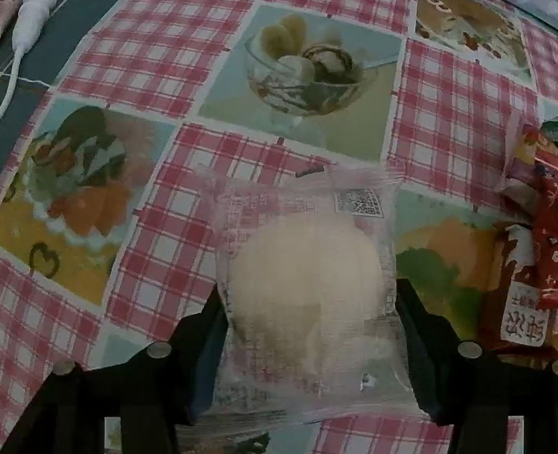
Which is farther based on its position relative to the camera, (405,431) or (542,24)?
(542,24)

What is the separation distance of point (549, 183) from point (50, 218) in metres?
0.28

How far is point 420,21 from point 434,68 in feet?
0.18

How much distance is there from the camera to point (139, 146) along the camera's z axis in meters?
0.18

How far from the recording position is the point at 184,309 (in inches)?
6.23

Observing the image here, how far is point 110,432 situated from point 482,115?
0.30 meters

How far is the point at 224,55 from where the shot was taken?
0.20 meters

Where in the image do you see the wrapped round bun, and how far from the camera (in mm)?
[307, 284], 90 mm

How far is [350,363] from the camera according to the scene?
0.292 ft

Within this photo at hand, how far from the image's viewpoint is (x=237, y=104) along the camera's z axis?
19.1 cm

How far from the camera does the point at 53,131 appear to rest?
0.619 feet

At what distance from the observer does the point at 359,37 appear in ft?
0.68

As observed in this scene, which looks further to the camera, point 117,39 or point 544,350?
point 117,39

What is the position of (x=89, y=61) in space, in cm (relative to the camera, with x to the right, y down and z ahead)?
(-15.1, -12.3, 20.6)

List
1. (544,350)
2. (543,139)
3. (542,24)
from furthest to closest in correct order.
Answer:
(542,24), (543,139), (544,350)

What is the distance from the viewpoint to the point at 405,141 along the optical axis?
18.4cm

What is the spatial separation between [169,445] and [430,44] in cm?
27.4

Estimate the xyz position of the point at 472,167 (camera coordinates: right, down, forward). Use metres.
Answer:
(0.119, -0.035, 0.179)

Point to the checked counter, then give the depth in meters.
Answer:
(160, 44), 0.208 meters
